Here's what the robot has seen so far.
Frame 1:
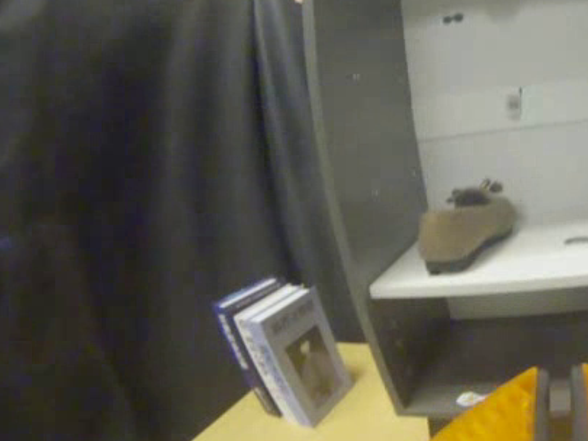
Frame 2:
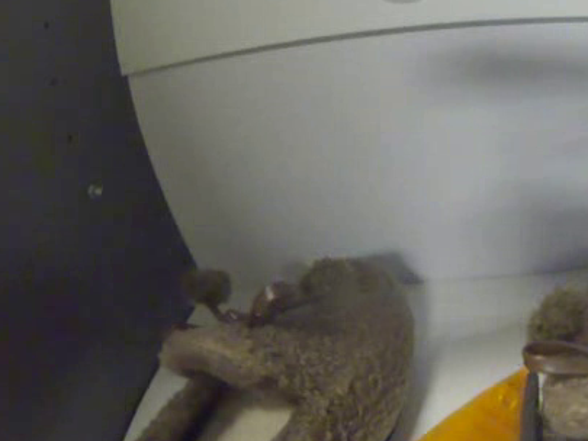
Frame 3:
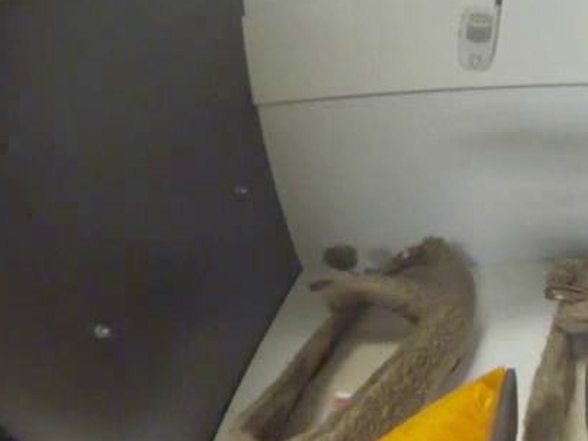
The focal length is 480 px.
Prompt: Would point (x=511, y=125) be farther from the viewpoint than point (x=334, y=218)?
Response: no

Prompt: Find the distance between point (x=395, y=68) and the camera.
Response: ~11.7 inches

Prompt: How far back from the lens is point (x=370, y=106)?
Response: ~12.5 inches

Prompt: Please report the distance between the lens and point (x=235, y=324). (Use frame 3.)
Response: ~12.3 inches

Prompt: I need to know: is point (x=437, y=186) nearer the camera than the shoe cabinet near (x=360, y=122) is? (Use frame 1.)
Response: no

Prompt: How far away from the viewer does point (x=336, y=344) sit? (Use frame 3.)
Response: ~10.3 inches

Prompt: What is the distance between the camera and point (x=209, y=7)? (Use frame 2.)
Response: ~8.6 inches

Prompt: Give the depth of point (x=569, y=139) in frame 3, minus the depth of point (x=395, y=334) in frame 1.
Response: -13.0 inches

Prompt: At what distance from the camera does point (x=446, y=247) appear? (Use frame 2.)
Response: ~9.9 inches

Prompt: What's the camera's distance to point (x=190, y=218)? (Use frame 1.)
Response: ~42.6 inches

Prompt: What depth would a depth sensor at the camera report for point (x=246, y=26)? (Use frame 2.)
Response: ~8.6 inches

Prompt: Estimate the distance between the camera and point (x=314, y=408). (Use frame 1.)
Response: ~31.7 inches

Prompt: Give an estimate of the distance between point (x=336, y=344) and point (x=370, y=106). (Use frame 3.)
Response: ~7.0 inches

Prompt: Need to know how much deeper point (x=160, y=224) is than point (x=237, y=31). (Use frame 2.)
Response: ~2.7 inches

